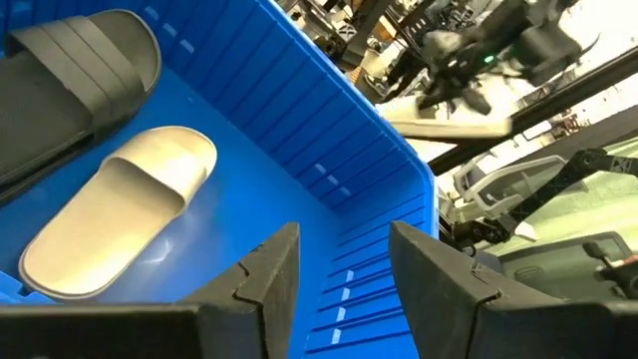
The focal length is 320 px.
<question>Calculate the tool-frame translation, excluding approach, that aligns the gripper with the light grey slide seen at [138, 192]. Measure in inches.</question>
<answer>8.4 inches left, 3.1 inches down</answer>
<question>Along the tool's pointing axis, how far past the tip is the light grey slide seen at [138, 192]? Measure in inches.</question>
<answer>9.2 inches</answer>
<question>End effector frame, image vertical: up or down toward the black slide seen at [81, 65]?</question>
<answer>up</answer>
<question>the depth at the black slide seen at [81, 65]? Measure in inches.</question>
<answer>11.4 inches</answer>
